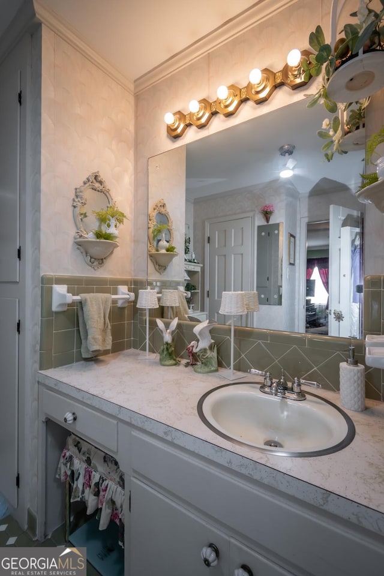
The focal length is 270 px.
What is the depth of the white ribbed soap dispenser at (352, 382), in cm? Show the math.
Edge pixels: (351, 344), (351, 411)
Physical size ~ 22.5 cm
Size in the image = 411 - 344 = 67 px
Distance from the camera = focal length * physical size / size in the image = 270 * 22.5 / 67 = 90.7 cm
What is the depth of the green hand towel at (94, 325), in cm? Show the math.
Edge pixels: (92, 293), (92, 358)
Physical size ~ 34.5 cm
Size in the image = 358 - 293 = 65 px
Distance from the camera = focal length * physical size / size in the image = 270 * 34.5 / 65 = 143.3 cm
